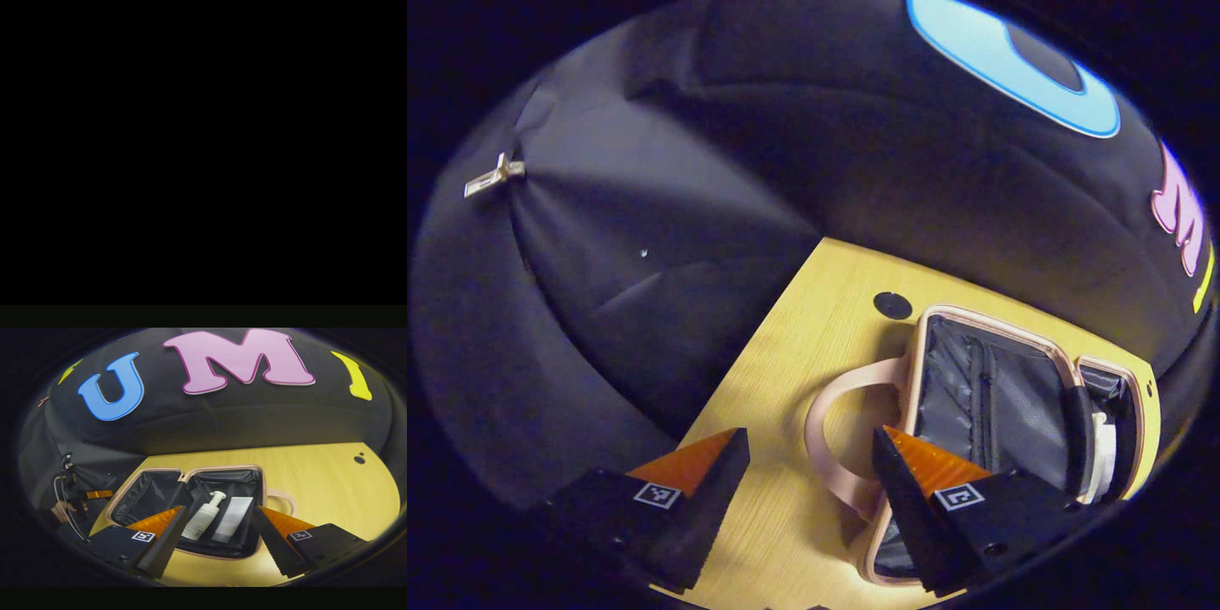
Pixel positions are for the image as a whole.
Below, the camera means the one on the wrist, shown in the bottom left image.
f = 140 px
range the pump bottle located at x=204, y=517 to the open suitcase located at x=256, y=474 ... 180 mm
further back: the pump bottle located at x=204, y=517 or the surface at x=164, y=525 ... The pump bottle located at x=204, y=517
deeper of the surface at x=162, y=411 and the white tube located at x=233, y=518 ... The surface at x=162, y=411
sensor-to-surface at x=229, y=459 distance ... 475 mm
the surface at x=180, y=370 z-depth ... 303 mm
the surface at x=239, y=498 / the yellow desk located at x=326, y=482 distance ... 270 mm
the yellow desk located at x=326, y=482 depth value ... 262 mm
line length the surface at x=193, y=507 to the white tube located at x=233, y=518 ... 116 mm
